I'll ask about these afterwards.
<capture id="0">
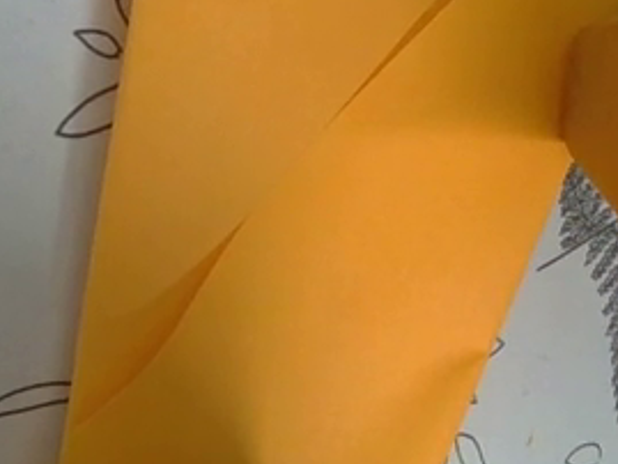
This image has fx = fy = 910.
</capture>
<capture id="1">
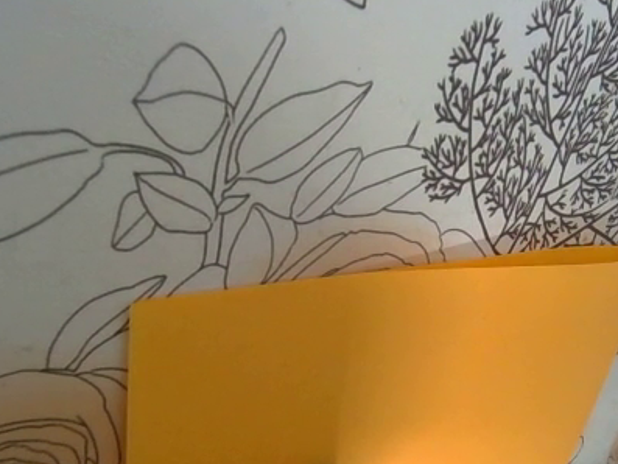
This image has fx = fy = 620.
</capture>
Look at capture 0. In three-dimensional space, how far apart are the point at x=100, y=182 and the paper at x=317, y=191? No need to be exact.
2 centimeters
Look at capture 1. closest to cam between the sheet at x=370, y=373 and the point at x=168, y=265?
The point at x=168, y=265
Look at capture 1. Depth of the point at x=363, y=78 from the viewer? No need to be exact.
7 centimeters
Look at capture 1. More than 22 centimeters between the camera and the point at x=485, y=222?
No
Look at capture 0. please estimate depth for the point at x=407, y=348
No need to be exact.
10 centimeters
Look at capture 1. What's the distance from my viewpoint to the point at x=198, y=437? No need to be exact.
7 centimeters
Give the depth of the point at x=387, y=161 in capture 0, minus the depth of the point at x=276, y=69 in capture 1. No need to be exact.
3 centimeters
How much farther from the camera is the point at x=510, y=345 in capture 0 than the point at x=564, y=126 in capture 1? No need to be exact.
3 centimeters
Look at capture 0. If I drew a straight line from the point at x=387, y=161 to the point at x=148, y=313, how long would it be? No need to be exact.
3 centimeters
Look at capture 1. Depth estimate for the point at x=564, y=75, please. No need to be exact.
9 centimeters
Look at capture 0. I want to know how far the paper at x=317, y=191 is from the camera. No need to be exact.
9 centimeters
